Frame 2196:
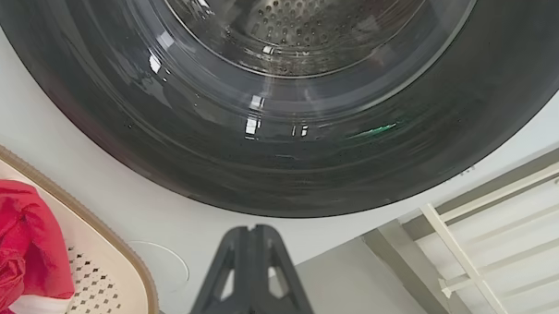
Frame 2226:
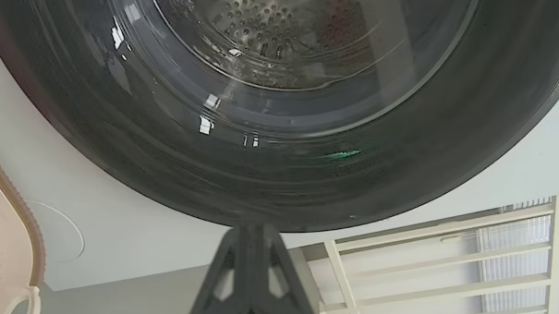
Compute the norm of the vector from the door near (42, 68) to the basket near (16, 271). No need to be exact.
20 cm.
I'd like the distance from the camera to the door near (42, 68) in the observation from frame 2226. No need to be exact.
38 cm.
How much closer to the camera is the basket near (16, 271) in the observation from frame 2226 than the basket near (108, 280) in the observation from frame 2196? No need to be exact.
7 cm.
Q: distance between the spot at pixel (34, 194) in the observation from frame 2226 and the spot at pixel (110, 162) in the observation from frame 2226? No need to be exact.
14 cm.
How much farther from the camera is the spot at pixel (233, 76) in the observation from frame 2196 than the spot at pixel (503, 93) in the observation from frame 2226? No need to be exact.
8 cm.
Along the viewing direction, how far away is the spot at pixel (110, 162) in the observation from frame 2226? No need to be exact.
43 cm.
